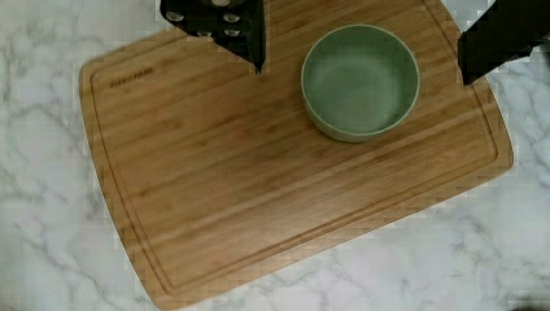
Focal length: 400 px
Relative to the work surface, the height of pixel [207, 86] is 0.6 inches.
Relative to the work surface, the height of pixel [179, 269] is 0.6 inches.
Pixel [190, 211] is 0.6 inches above the work surface.
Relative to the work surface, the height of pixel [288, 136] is 0.6 inches.
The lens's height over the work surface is 17.1 inches.
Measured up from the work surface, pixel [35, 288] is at 0.0 inches.
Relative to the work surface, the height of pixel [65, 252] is 0.0 inches.
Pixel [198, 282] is 0.6 inches above the work surface.
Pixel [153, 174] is 0.6 inches above the work surface.
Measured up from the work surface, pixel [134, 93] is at 0.6 inches.
